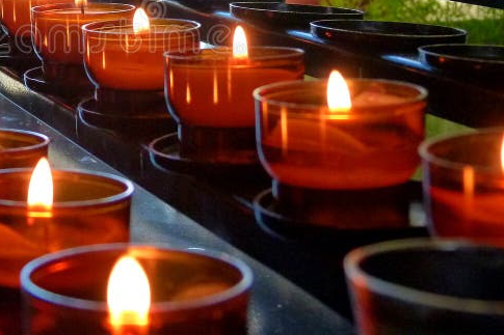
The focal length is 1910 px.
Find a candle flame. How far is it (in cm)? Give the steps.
Location: (128, 294)
Edges: (127, 255), (129, 326)
Span in pixels = sqrt((129 - 127)^2 + (326 - 255)^2) = 71 px
Actual span ≈ 2.0 cm
Distance = focal length * actual span / span in pixels = 1910 * 2.0 / 71 = 53.8 cm
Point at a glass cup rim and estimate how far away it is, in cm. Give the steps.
Location: (125, 249)
Edges: (19, 276), (252, 278)
Span in pixels = sqrt((252 - 19)^2 + (278 - 276)^2) = 233 px
Actual span ≈ 6.9 cm
Distance = focal length * actual span / span in pixels = 1910 * 6.9 / 233 = 56.6 cm
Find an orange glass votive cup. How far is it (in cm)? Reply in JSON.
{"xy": [36, 229], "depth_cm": 63.2}
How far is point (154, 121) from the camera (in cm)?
84.3
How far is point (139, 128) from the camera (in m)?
0.84
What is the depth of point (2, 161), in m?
0.71
